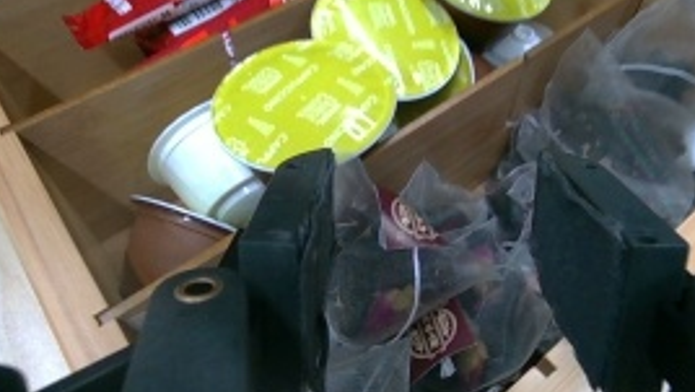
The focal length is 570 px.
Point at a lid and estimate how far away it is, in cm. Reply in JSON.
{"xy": [304, 99], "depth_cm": 15.9}
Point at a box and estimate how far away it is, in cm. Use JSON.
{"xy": [63, 110], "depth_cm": 16.5}
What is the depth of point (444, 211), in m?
0.189
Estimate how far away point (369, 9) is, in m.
0.197
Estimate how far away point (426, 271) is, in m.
0.138
